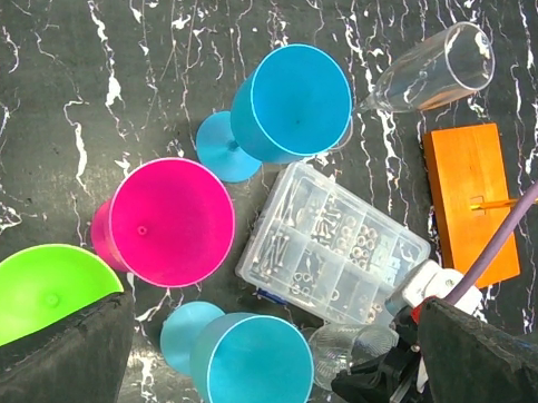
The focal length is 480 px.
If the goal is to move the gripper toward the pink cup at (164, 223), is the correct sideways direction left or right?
left
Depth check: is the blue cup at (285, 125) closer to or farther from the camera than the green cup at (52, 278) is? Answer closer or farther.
farther
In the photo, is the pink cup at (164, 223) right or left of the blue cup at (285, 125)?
left
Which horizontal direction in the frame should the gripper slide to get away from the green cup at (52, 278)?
right
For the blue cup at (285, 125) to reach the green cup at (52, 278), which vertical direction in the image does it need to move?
down
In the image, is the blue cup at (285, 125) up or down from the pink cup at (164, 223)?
up
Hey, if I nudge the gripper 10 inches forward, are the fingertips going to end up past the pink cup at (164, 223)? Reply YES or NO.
YES
